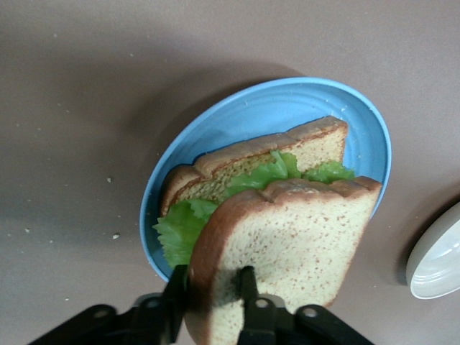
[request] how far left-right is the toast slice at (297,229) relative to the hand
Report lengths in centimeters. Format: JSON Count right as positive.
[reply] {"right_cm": 4.7}
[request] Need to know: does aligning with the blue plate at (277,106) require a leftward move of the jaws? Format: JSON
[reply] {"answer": false}
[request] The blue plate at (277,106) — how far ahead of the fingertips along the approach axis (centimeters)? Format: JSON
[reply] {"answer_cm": 3.1}
